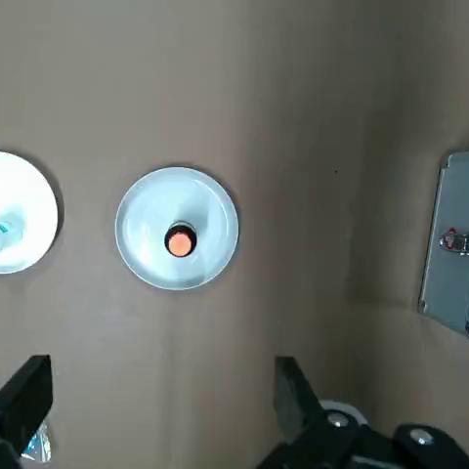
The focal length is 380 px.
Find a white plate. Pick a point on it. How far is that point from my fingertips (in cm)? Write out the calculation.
Where the fingertips would meet: pixel (165, 363), depth ≈ 15.6 cm
White plate: pixel (169, 195), depth ≈ 57.4 cm
Forward = object depth − fingertip depth = 57.4 − 15.6 = 41.8 cm
Right of the fingertips ≈ -1.6 cm
Down from the fingertips ≈ -11.7 cm
Total distance = √(forward² + right² + down²) = √(41.8² + (-1.6)² + (-11.7)²) = 43.4 cm
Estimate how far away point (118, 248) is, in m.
0.572
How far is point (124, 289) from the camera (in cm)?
59.9
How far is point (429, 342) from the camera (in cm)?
60.5
